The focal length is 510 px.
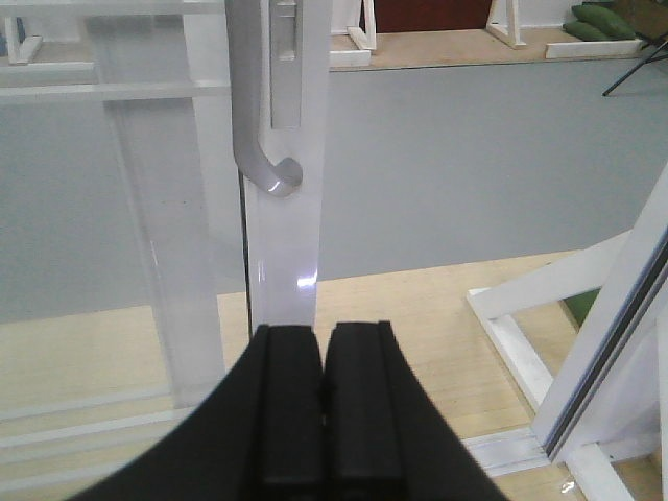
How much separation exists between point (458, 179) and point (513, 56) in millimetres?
1389

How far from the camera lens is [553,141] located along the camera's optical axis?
219.7 cm

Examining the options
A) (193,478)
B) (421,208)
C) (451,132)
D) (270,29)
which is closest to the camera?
(193,478)

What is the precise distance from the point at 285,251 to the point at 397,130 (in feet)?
5.76

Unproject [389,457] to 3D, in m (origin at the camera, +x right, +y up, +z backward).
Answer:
(0.010, -0.033, -0.074)

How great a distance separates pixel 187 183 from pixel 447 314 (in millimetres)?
1036

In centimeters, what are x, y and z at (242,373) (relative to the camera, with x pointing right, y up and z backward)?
(-1.4, -2.6, -9.4)

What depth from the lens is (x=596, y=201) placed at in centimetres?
185.6

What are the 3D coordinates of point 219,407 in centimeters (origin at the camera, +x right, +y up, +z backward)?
(-1.6, -2.9, -8.4)

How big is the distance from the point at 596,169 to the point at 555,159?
151 millimetres

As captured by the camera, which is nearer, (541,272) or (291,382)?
(291,382)

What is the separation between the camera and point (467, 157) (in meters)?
2.08

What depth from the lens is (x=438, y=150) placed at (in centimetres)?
210.4

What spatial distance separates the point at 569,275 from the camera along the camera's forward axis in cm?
100.8

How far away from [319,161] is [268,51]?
11.8cm

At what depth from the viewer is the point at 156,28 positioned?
405mm

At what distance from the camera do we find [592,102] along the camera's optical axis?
8.206 feet

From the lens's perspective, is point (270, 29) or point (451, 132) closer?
point (270, 29)

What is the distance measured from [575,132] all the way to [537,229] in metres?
0.80

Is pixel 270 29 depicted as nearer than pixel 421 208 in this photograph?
Yes

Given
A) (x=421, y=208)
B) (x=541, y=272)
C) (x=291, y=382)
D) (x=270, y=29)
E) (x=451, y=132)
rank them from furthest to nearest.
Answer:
(x=451, y=132), (x=421, y=208), (x=541, y=272), (x=270, y=29), (x=291, y=382)

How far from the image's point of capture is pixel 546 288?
108.3 centimetres

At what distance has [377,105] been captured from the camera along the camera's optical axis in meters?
2.41
